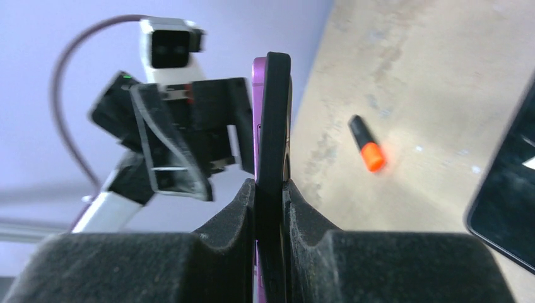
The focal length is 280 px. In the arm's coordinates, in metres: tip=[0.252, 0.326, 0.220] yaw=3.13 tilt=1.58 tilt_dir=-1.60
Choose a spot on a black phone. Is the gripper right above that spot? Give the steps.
Black phone: at (500, 218)
Going straight down, the gripper lands at: (517, 233)
Offset right in the image ≈ -0.004 m
Offset up in the image ≈ 0.014 m
Image right, in the arm's axes = (cos(yaw), sin(yaw)) = (cos(3.13), sin(3.13)) = (-1.000, 0.012)
Image up, in the arm's axes = (-sin(yaw), cos(yaw)) = (-0.012, -1.000)
Move = offset right · image right + offset up · image up = -0.004 · (-1.000, 0.012) + 0.014 · (-0.012, -1.000) = (0.004, -0.014) m
Goal = tip + move = (0.252, 0.326) + (0.004, -0.014) = (0.256, 0.312) m
Length of the move = √(0.004² + (-0.014)²) = 0.015 m
Lined up (within 0.02 m)? 0.015 < 0.02, so yes
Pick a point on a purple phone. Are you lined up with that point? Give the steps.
Purple phone: at (258, 63)
Going straight down, the gripper lands at: (517, 233)
Offset right in the image ≈ 0.048 m, ignoring height (the point only appears left of the landing spot because of the viewpoint)
Offset up in the image ≈ 0.034 m
Image right, in the arm's axes = (cos(yaw), sin(yaw)) = (cos(3.13), sin(3.13)) = (-1.000, 0.012)
Image up, in the arm's axes = (-sin(yaw), cos(yaw)) = (-0.012, -1.000)
Move = offset right · image right + offset up · image up = 0.048 · (-1.000, 0.012) + 0.034 · (-0.012, -1.000) = (-0.048, -0.033) m
Goal = tip + move = (0.252, 0.326) + (-0.048, -0.033) = (0.204, 0.293) m
Length of the move = √((-0.048)² + (-0.033)²) = 0.058 m
Lined up (within 0.02 m)? 0.058 ≥ 0.02, so no
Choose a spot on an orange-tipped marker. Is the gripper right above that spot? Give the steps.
Orange-tipped marker: at (372, 154)
Going straight down, the gripper lands at: (517, 233)
Offset right in the image ≈ -0.102 m
Offset up in the image ≈ 0.151 m
Image right, in the arm's axes = (cos(yaw), sin(yaw)) = (cos(3.13), sin(3.13)) = (-1.000, 0.012)
Image up, in the arm's axes = (-sin(yaw), cos(yaw)) = (-0.012, -1.000)
Move = offset right · image right + offset up · image up = -0.102 · (-1.000, 0.012) + 0.151 · (-0.012, -1.000) = (0.100, -0.152) m
Goal = tip + move = (0.252, 0.326) + (0.100, -0.152) = (0.352, 0.174) m
Length of the move = √(0.100² + (-0.152)²) = 0.182 m
Lined up (within 0.02 m)? 0.182 ≥ 0.02, so no
